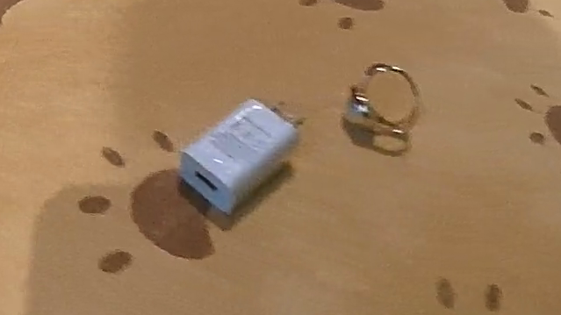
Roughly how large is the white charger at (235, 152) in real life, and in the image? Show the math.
True span ≈ 4.9 cm
Opposite edges: (195, 194), (275, 112)
Span in pixels = √((275 − 195)² + (194 − 112)²) = 115 px
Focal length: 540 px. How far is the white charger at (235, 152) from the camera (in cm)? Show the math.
Depth = focal length × true span ÷ span in pixels = 540 × 4.9 ÷ 115 = 23.0 cm
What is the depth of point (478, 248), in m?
0.244
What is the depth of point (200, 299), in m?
0.206
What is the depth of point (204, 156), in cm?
21.5
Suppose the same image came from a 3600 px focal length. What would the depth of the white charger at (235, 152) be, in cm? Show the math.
Depth = focal length × true span ÷ span in pixels = 3600 × 4.9 ÷ 115 = 153.4 cm
